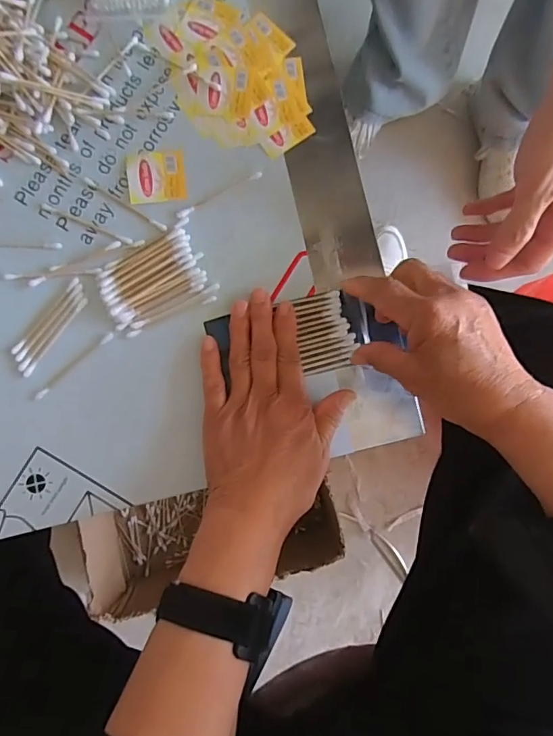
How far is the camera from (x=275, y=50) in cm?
37.8

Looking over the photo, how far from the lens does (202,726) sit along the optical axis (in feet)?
0.81

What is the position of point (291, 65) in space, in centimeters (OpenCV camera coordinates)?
(1.2, -24.1, 38.0)

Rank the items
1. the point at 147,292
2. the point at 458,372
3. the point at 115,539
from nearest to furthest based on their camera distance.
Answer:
the point at 458,372 → the point at 147,292 → the point at 115,539

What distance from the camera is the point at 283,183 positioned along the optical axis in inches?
14.76

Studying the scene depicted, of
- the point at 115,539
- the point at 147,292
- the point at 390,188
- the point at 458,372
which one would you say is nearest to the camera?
the point at 458,372

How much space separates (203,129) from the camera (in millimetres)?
371

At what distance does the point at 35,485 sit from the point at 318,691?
27.4cm

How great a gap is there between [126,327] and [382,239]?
0.55 m

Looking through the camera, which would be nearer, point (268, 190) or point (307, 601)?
point (268, 190)

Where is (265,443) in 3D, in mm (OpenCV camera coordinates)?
(-8, 52, 327)

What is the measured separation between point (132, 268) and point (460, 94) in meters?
0.81

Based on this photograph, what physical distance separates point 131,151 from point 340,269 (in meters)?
0.19

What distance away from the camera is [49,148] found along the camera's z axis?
361 millimetres

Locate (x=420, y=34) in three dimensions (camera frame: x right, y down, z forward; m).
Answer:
(0.210, -0.485, 0.692)

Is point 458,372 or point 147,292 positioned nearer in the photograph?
point 458,372

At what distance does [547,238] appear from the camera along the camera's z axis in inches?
12.56

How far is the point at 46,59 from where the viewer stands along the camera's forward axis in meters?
0.35

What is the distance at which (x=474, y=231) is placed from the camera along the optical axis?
14.58 inches

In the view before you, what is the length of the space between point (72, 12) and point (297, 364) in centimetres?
32.4

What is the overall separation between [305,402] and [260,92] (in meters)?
0.24

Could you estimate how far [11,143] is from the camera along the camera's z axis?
0.36 metres
